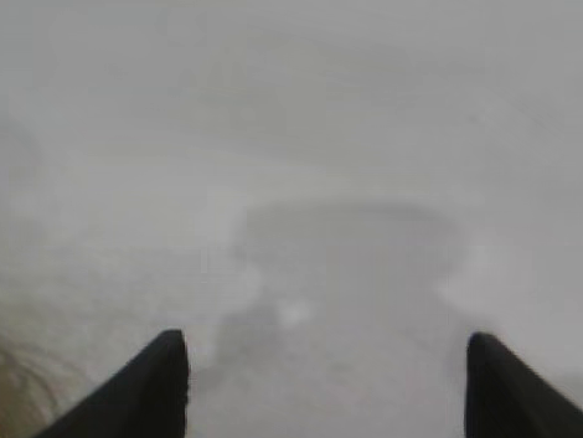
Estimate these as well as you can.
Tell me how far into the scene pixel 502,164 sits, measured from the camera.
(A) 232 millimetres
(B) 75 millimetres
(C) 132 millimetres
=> (A)
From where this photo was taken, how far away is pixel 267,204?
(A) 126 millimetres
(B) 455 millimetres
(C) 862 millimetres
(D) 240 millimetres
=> (D)
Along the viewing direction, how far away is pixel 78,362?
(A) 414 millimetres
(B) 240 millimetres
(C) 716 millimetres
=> (B)
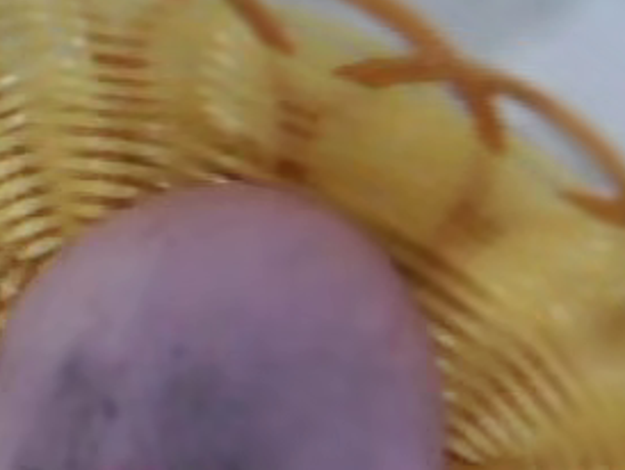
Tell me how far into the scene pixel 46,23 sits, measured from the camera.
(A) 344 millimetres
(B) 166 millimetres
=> (B)
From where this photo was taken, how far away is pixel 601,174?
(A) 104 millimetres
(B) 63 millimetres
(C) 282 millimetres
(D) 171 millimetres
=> (D)
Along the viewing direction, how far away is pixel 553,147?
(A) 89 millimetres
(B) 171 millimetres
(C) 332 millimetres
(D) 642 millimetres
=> (B)
